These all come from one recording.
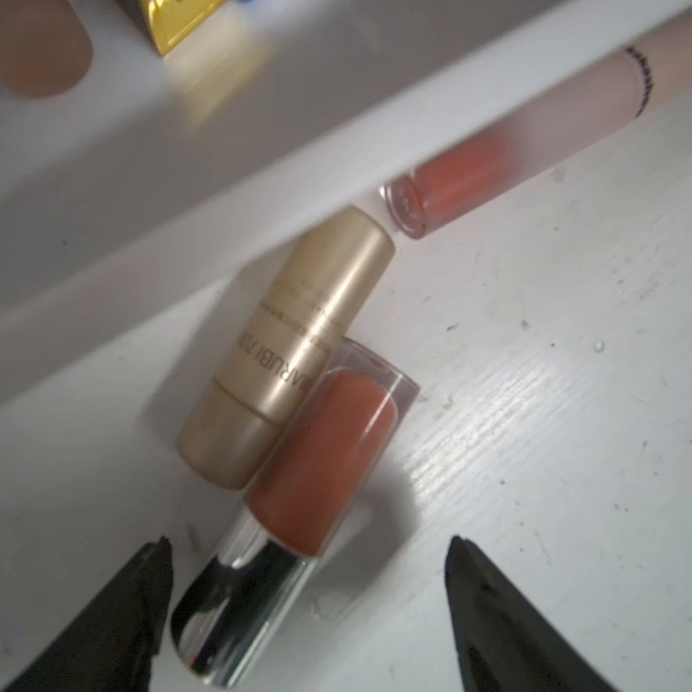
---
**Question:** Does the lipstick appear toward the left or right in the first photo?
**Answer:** Left.

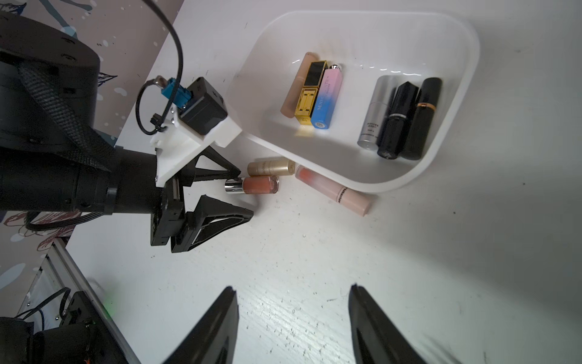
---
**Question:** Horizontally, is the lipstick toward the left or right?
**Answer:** Right.

